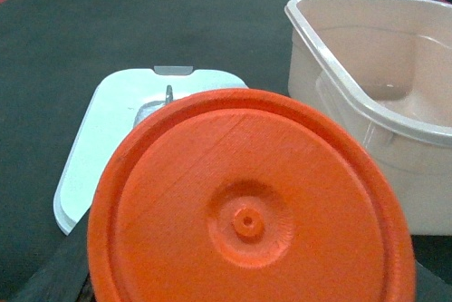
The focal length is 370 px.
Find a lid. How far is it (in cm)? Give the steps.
Pixel: (237, 202)
Edge pixels: (93, 201), (396, 201)
Span in pixels = 396 − 93 = 303 px
True span ≈ 5.2 cm
Distance = focal length × true span ÷ span in pixels = 370 × 5.2 ÷ 303 = 6.3 cm
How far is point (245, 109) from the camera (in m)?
0.066
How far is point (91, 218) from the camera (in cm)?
6.3
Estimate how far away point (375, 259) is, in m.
0.061
